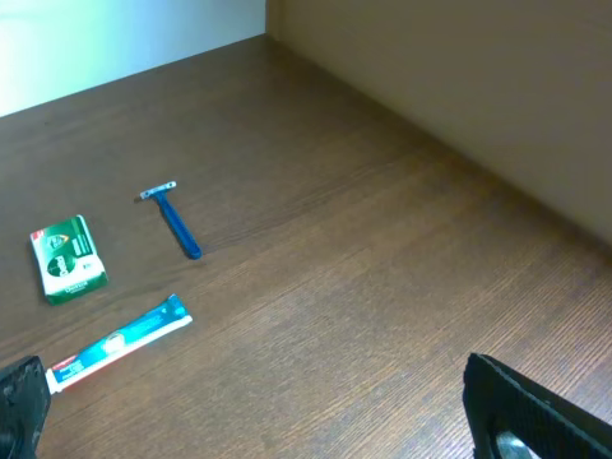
Viewing this photo the right way up, on which side of the green packet at pixel x=72, y=268 does the toothpaste tube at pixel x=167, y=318 appear: left or right?
A: left
B: right
Answer:
B: right
With the camera looking straight north, which compass direction, west or east, leads from the green packet at pixel x=72, y=268 toward the toothpaste tube?
A: west
B: east
Answer:
B: east
